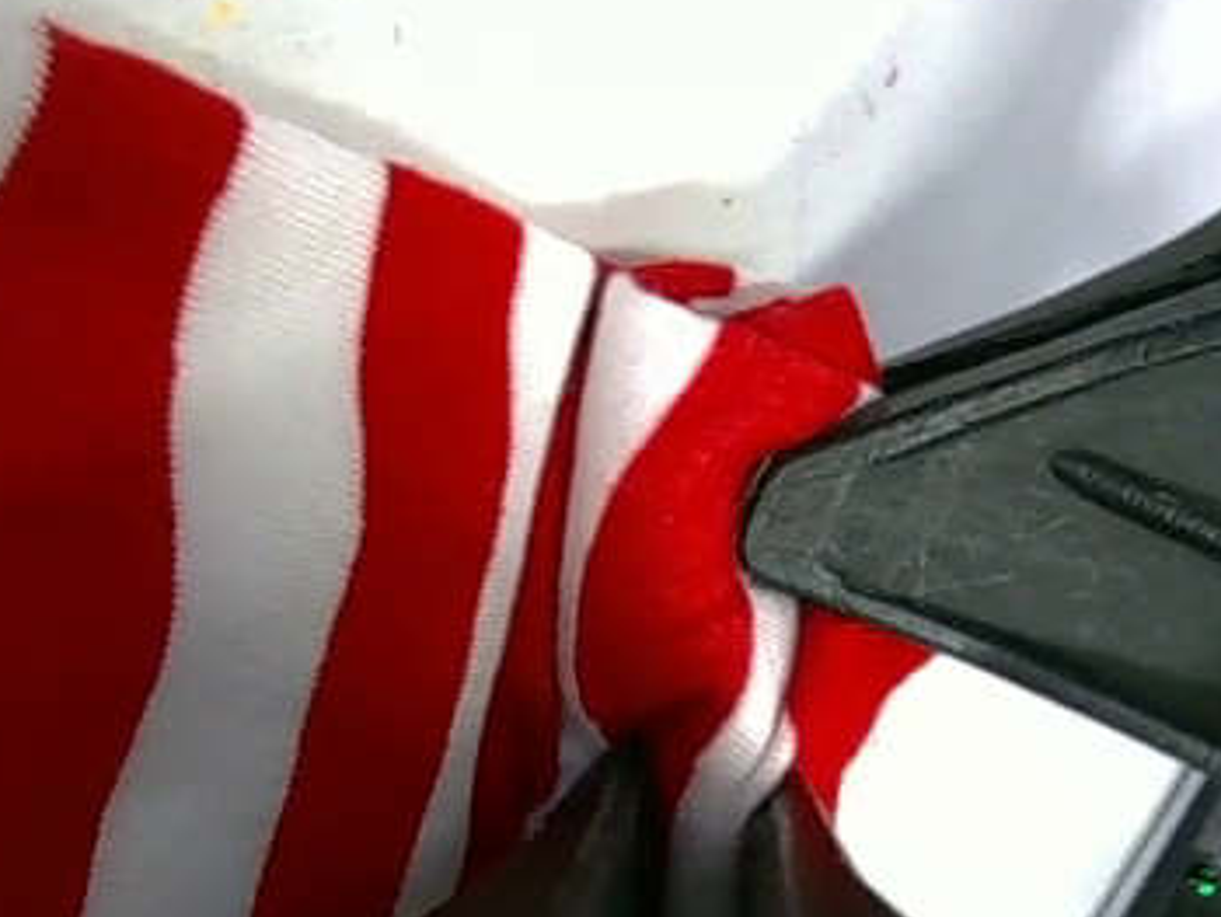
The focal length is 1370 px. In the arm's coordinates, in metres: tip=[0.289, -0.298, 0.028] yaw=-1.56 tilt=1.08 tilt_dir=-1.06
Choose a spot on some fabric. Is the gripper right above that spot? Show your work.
Fabric: at (172, 514)
Spot straight below the gripper: (697, 788)
Error right in the picture ≈ -0.046 m
Error up in the picture ≈ 0.043 m
Picture right, in the arm's axes = (cos(yaw), sin(yaw)) = (cos(-1.56), sin(-1.56)) = (0.011, -1.000)
Picture up, in the arm's axes = (-sin(yaw), cos(yaw)) = (1.000, 0.011)
Move = error right × picture right + error up × picture up = -0.046 × (0.011, -1.000) + 0.043 × (1.000, 0.011) = (0.042, 0.046) m
New position = tip + move = (0.289, -0.298) + (0.042, 0.046) = (0.331, -0.252) m
Length of the move = √(0.042² + 0.046²) = 0.062 m
Lined up (within 0.02 m)? 0.062 ≥ 0.02, so no
